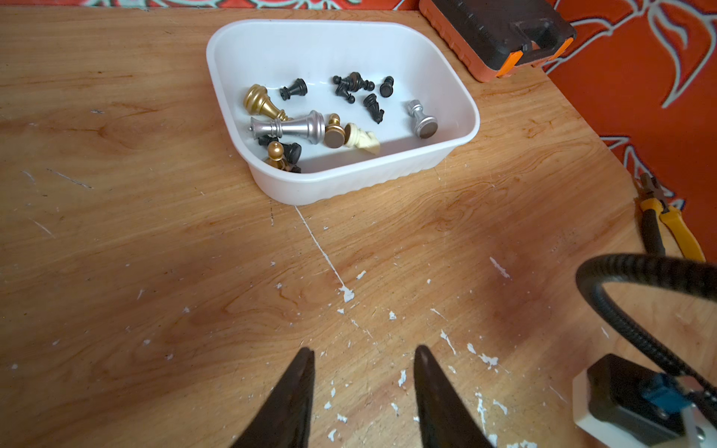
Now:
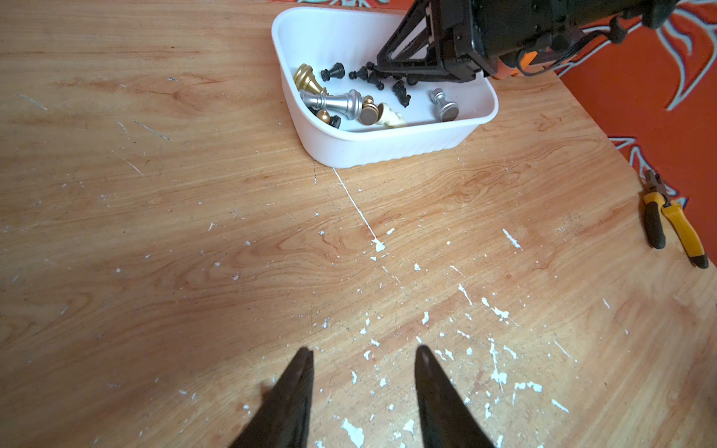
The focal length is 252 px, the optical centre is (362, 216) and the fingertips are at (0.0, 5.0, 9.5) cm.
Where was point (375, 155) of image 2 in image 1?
[340, 188]
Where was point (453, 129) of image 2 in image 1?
[429, 153]
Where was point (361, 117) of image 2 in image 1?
[326, 140]
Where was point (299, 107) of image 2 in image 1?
[239, 149]
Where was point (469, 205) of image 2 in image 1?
[451, 233]
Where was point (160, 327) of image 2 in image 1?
[67, 437]
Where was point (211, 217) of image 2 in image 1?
[141, 282]
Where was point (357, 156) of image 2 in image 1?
[318, 193]
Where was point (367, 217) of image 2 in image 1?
[333, 261]
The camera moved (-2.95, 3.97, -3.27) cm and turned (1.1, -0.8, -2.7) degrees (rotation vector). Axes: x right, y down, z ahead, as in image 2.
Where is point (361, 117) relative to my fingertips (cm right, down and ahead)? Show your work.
Same point in image 1: (326, 140)
Lens distortion: small
With the camera's turn undone = (326, 140) rotated by (-1.1, 0.8, 2.7) degrees = (333, 144)
Shift in x = 333 - 361 = -28 px
Pixels from centre = 333 - 362 = -29 px
Depth = (focal length * move right - pixels from centre * move ahead) / shift = (252 * (-2.95) - (-29) * (-3.27)) / (-28) = (-743.4 - 94.83) / (-28) = -838.23 / (-28) = 29.9 cm
Right of the camera ~ -0.1 cm
Down from the camera ~ -11.1 cm
Offset = (right, down, depth) - fingertips = (-0.1, -11.1, 29.9) - (0.0, 5.0, 9.5) = (-0.1, -16.1, 20.4) cm
Between the fingers? no
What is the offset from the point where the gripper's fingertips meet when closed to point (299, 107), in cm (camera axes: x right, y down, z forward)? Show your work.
Same point in image 1: (239, 149)
Lens distortion: small
With the camera's turn undone = (239, 149) rotated by (-1.1, 0.8, 2.7) degrees = (247, 149)
Shift in x = 247 - 299 = -52 px
Pixels from centre = 247 - 362 = -115 px
Depth = (focal length * move right - pixels from centre * move ahead) / shift = (252 * (-2.95) - (-115) * (-3.27)) / (-52) = (-743.4 - 376.05) / (-52) = -1119.45 / (-52) = 21.5 cm
Right of the camera ~ -5.4 cm
Down from the camera ~ -8.7 cm
Offset = (right, down, depth) - fingertips = (-5.4, -8.7, 21.5) - (0.0, 5.0, 9.5) = (-5.4, -13.7, 12.0) cm
Between the fingers? no
